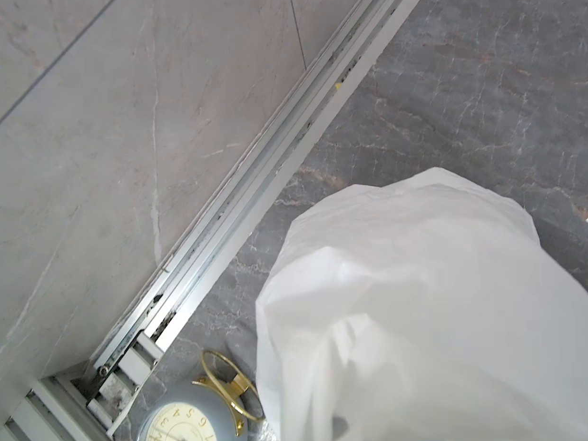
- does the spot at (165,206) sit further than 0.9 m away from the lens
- No
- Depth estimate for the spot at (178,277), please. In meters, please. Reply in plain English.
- The depth of the spot at (178,277) is 0.38 m.
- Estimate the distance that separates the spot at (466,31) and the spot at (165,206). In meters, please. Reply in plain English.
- The 3D distance between the spot at (466,31) and the spot at (165,206) comes to 0.38 m.
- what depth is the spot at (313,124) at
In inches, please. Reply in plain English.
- The depth of the spot at (313,124) is 14 in.
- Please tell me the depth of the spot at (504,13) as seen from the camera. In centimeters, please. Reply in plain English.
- The distance between the lens and the spot at (504,13) is 34 cm.
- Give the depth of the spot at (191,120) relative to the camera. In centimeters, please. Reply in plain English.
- The camera sees the spot at (191,120) at a depth of 32 cm.
